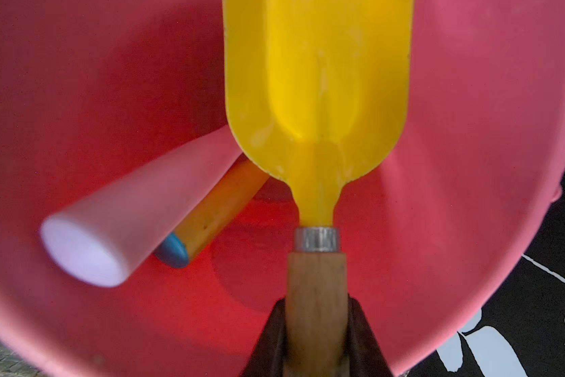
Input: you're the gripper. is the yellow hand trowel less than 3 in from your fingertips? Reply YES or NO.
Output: NO.
